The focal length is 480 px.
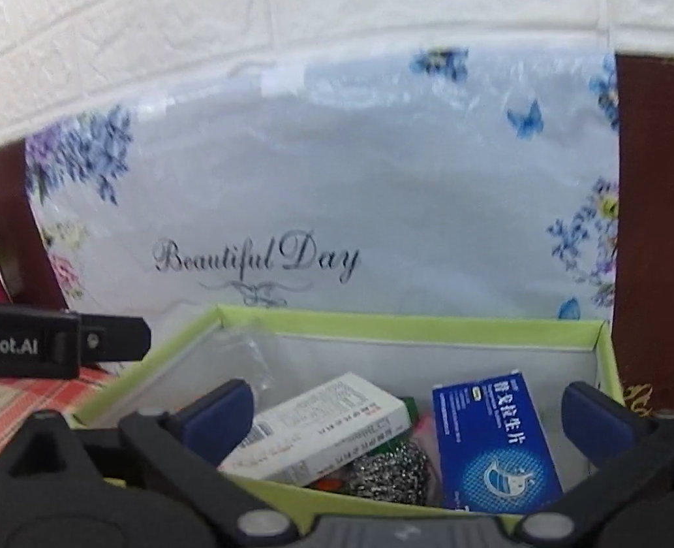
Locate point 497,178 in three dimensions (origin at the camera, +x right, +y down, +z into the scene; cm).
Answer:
(8.5, -5.1, 24.8)

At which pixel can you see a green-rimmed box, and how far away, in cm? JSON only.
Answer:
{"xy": [404, 330], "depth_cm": 30.7}

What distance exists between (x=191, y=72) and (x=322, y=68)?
0.111m

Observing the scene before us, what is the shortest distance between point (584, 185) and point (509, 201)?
0.043m

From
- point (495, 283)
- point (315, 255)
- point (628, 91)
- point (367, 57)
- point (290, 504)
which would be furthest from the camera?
point (315, 255)

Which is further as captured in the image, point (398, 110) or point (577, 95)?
point (398, 110)

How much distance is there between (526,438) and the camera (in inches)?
8.83

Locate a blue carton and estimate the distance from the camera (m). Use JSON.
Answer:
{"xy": [492, 441], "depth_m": 0.230}

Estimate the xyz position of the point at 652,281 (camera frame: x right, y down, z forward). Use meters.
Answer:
(0.180, 0.005, 0.237)

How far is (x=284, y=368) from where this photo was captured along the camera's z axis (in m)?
0.357

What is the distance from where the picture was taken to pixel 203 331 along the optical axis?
0.347m

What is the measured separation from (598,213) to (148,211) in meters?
0.307

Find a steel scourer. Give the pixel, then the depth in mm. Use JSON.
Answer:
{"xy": [391, 469], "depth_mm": 247}

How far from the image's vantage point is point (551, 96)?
218 mm

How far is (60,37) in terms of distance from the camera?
34.2cm

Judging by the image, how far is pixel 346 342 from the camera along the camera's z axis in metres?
0.327

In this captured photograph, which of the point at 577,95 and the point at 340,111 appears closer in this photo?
the point at 577,95

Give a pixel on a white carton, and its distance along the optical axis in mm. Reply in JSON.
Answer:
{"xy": [319, 427], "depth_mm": 269}

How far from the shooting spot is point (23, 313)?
120 mm

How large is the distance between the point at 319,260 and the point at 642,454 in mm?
255

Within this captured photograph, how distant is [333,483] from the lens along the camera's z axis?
0.823 ft
